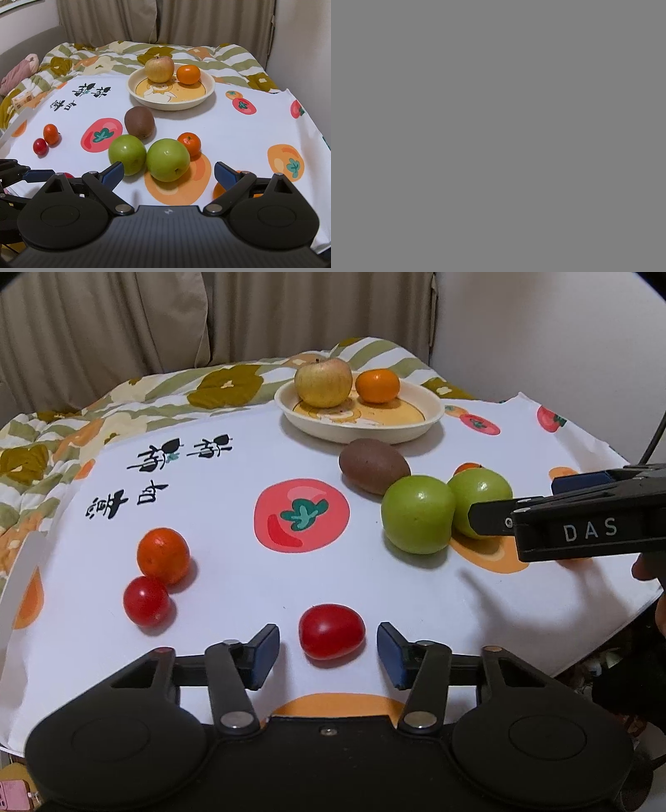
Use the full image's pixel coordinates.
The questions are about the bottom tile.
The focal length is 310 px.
camera range to the small orange fruit located at (x=163, y=555): 17.7 cm.
camera range to the cherry tomato located at (x=147, y=601): 16.2 cm.
camera range to the white printed cloth located at (x=250, y=588): 19.7 cm.
camera range to the red tomato located at (x=332, y=631): 15.0 cm.
width across the red tomato located at (x=332, y=631): 3.4 cm.
